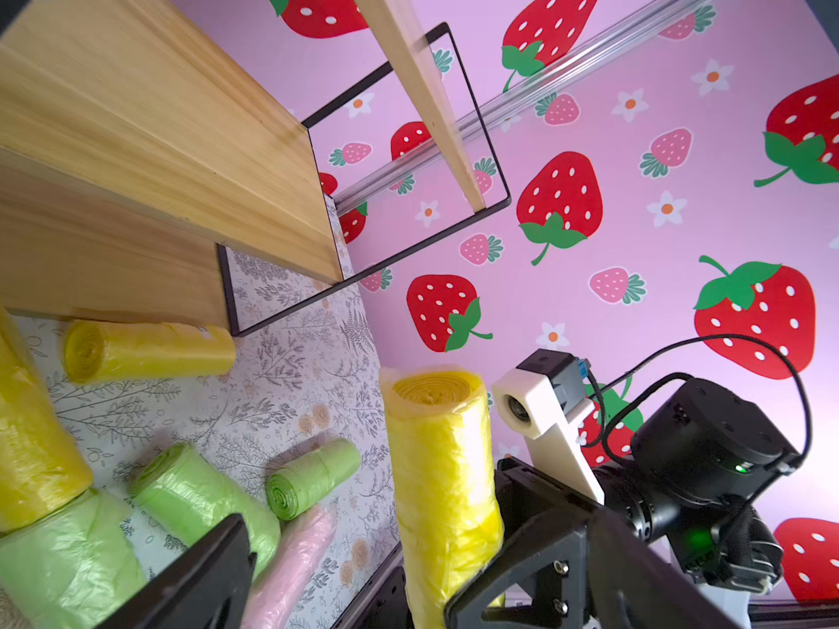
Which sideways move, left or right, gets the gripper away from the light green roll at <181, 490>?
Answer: Right.
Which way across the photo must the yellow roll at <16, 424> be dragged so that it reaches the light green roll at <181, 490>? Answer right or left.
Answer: Right.
